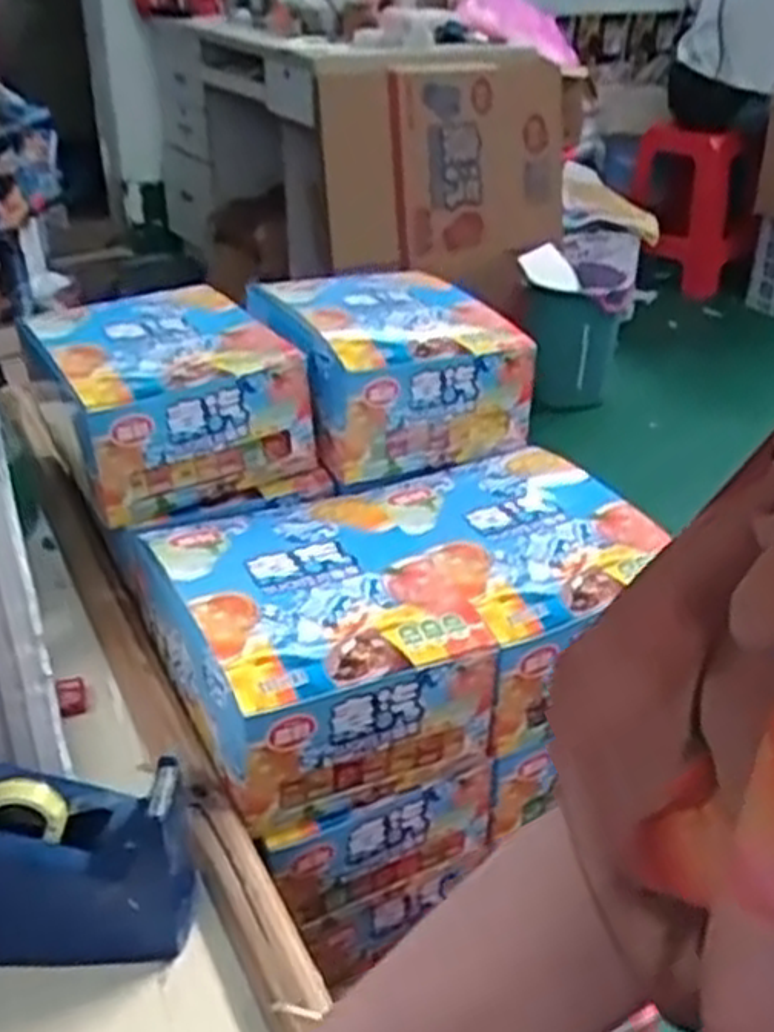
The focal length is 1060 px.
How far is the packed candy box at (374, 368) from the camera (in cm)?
82.2
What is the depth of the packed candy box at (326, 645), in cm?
65.5
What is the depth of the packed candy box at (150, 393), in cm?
76.5
